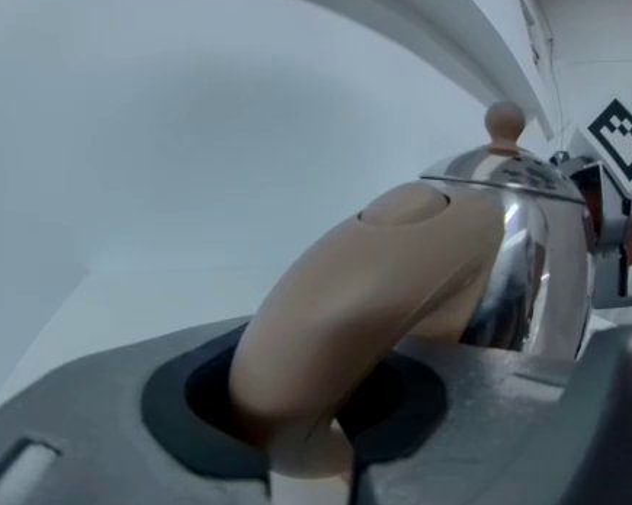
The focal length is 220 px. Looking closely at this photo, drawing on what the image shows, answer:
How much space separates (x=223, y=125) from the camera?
29.0cm

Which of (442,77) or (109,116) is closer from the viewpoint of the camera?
(109,116)

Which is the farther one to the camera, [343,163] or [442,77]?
[442,77]

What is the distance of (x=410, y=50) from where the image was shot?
40.8 cm

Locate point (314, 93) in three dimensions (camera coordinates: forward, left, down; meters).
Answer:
(0.341, -0.002, -0.294)

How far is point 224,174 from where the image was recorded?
1.048 feet

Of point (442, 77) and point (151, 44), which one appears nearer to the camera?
point (151, 44)

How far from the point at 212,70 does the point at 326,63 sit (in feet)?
0.720

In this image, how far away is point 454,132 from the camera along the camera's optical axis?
0.574 metres

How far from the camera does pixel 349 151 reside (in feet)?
1.363

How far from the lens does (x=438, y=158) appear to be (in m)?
0.560

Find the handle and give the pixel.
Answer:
[369,293]

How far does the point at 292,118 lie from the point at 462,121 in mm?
626

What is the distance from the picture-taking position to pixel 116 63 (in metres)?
0.173

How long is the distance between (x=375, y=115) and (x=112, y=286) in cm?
61.2

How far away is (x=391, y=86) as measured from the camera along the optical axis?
0.415 meters

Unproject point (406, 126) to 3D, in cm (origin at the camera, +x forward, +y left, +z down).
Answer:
(46.9, -23.0, -30.2)

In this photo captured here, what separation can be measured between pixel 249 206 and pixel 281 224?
6.8cm
